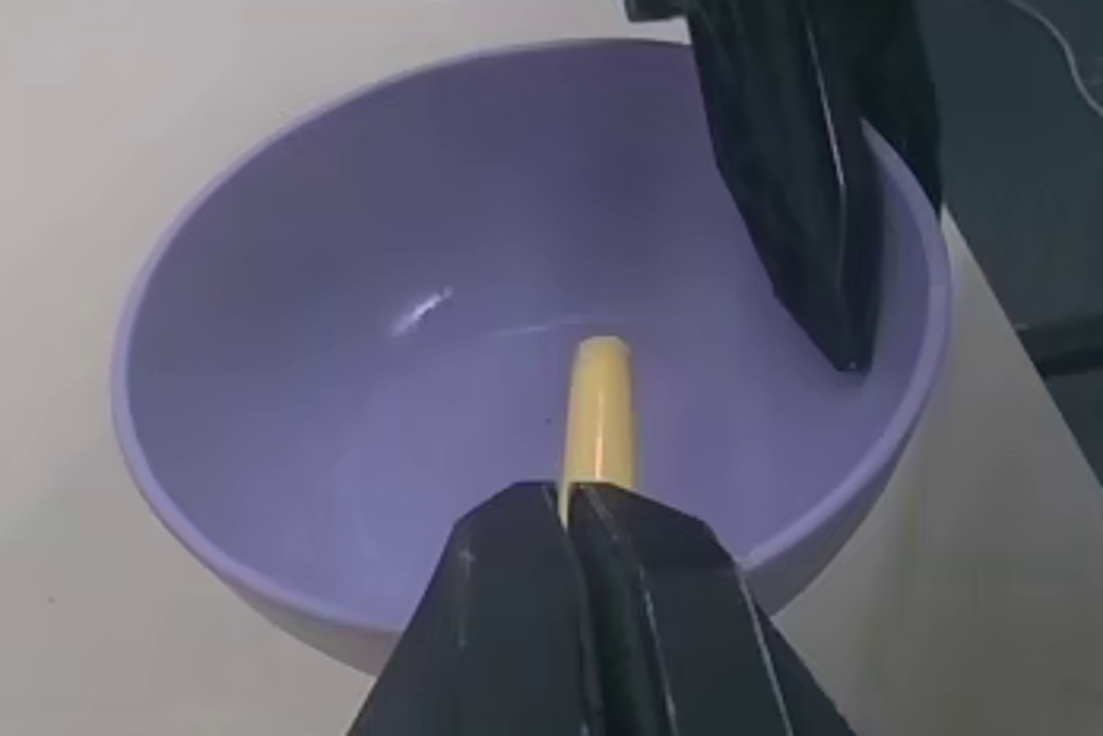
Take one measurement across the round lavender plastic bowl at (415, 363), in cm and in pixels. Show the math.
Actual size ≈ 12.9 cm
Opposite edges: (116, 408), (950, 283)
Apparent size = √((950 − 116)² + (408 − 283)²) = 843 px
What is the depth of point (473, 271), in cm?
25.0
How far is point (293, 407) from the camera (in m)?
0.233
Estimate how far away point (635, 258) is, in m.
0.241
